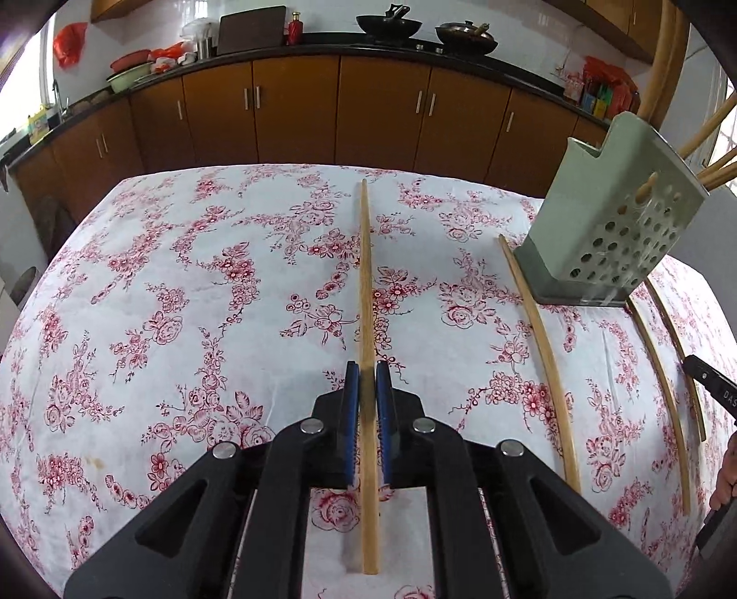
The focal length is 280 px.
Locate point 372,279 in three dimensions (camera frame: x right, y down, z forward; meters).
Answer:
(0.003, -0.012, 0.168)

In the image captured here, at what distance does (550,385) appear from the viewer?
131 mm

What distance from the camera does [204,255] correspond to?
0.554ft

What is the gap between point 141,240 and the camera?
17.3 cm

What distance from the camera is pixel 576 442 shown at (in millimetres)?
109

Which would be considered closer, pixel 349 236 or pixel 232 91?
pixel 349 236

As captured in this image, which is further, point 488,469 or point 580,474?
point 580,474

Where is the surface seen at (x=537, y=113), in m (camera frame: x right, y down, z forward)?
(0.790, -0.864, 0.933)

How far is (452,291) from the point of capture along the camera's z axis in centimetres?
16.9

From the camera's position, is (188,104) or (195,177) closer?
(195,177)

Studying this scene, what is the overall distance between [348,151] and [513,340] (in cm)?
125.9

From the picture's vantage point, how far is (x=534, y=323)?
0.16 m

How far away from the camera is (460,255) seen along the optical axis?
19.1cm

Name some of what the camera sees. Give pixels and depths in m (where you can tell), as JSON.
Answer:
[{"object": "wooden chopstick", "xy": [367, 286], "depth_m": 0.159}, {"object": "floral-clothed counter", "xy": [194, 258], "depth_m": 0.166}, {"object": "pale green perforated holder", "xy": [613, 221]}]

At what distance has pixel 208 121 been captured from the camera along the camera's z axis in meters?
0.99

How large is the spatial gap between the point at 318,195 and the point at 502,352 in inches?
6.97

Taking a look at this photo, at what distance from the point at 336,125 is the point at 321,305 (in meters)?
1.20

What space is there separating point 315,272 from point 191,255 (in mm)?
92
